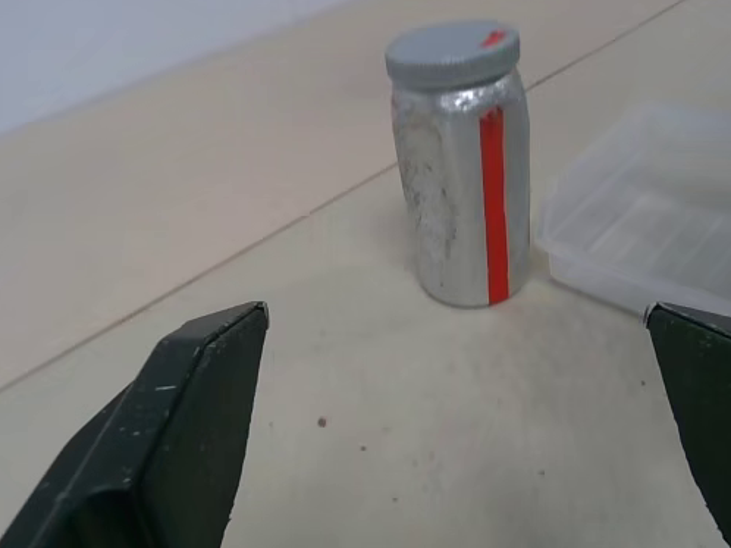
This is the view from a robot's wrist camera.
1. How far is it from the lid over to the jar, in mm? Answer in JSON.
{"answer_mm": 45}
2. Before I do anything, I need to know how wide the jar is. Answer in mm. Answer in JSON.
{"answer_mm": 50}
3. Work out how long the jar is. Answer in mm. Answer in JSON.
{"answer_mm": 112}
